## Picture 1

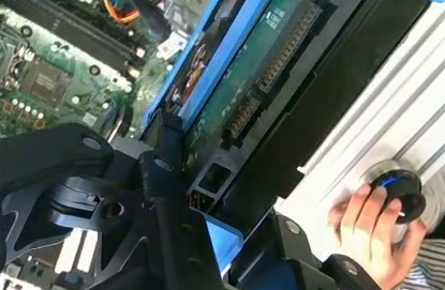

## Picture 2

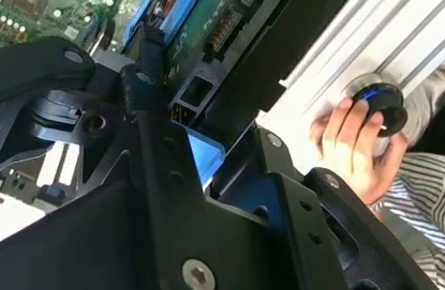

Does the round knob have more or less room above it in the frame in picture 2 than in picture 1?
Less.

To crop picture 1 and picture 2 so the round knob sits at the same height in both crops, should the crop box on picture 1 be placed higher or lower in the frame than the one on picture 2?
Lower.

